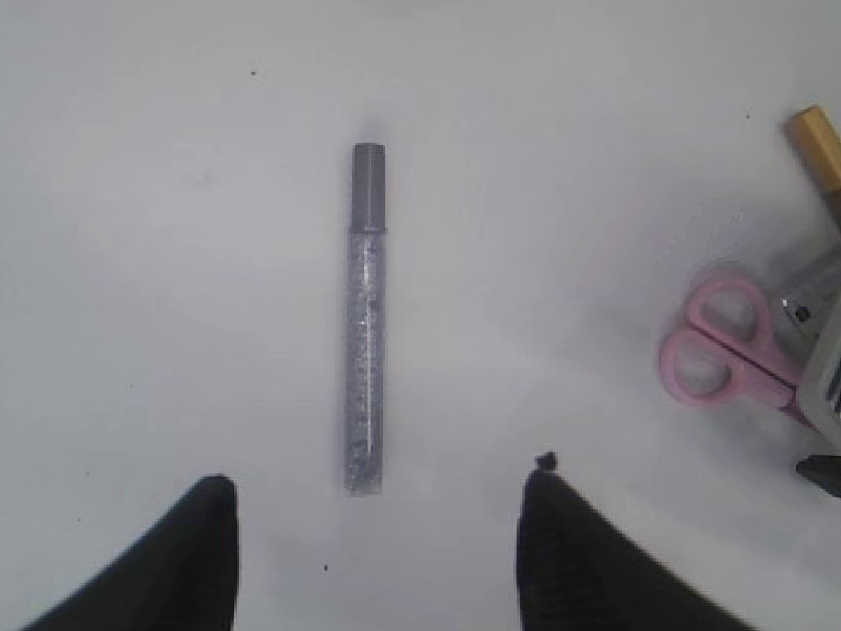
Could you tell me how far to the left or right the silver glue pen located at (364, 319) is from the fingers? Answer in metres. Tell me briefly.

Should be 0.004 m left.

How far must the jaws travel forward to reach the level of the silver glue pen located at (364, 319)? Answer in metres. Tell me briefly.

Around 0.150 m to go.

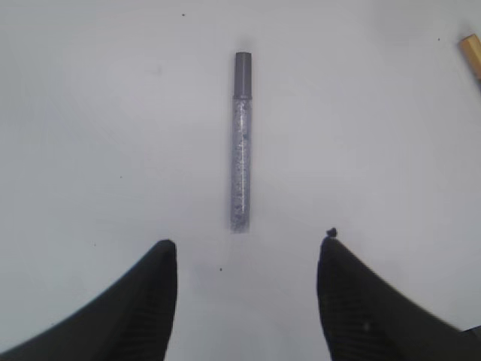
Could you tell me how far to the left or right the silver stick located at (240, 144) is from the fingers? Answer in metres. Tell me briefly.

Should be 0.004 m left.

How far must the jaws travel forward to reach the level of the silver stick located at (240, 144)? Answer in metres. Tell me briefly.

Around 0.152 m to go.

